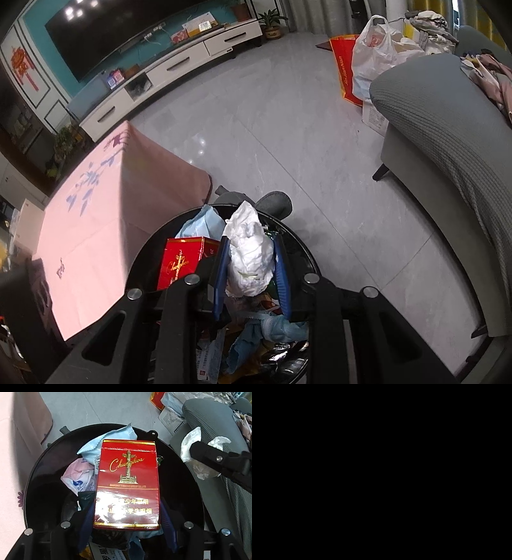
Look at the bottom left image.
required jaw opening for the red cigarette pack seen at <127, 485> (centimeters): 5
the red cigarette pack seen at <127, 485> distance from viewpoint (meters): 0.11
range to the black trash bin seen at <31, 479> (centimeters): 10
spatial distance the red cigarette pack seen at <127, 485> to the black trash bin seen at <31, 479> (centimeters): 9
